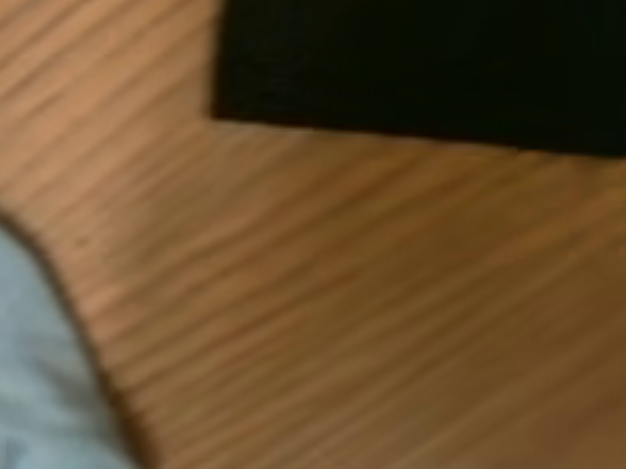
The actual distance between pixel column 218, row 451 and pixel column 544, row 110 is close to 149 mm.
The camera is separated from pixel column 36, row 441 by 333 mm.
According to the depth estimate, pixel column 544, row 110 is 341 mm from the camera.
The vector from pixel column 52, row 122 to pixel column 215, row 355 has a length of 92 mm.
